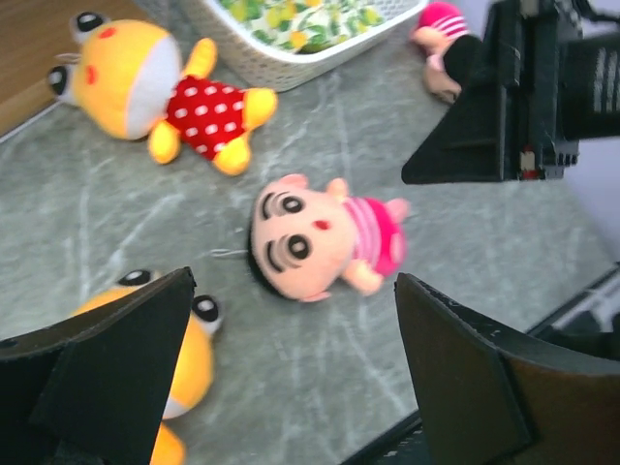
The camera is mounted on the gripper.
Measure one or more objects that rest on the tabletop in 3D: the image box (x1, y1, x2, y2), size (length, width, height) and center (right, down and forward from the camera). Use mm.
1. orange plush toy: [48, 12, 277, 175], [202, 116, 87], [-146, -137, 383] mm

